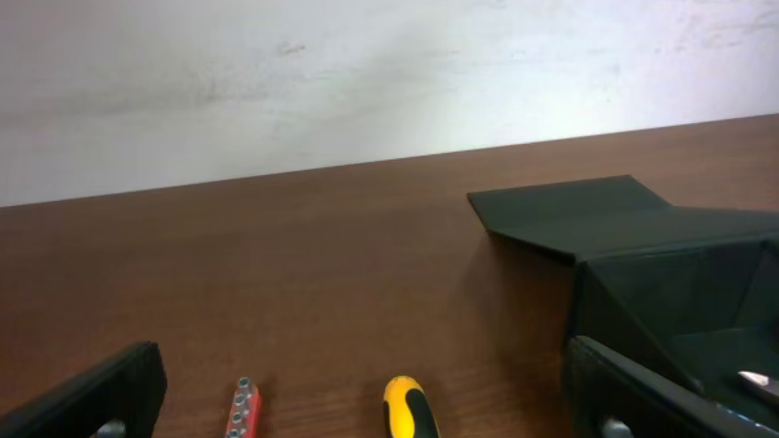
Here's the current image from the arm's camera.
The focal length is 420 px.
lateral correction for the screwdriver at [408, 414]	right
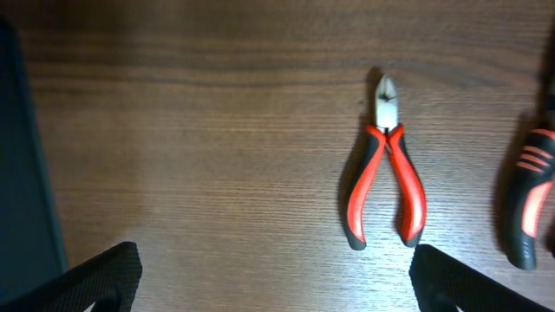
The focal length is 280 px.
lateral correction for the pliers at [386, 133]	right
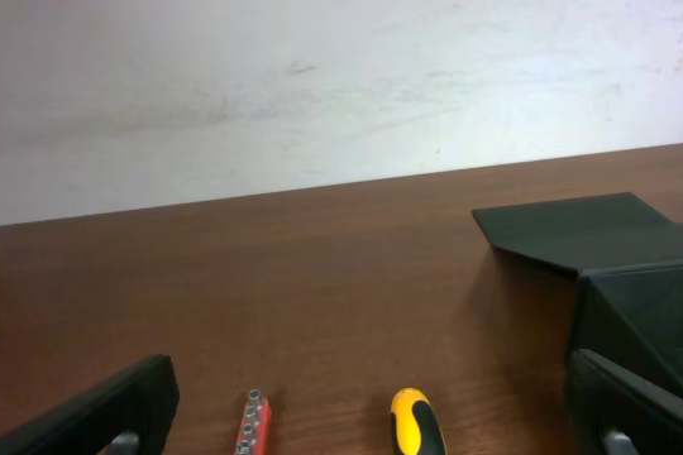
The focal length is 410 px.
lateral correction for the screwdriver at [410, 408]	right
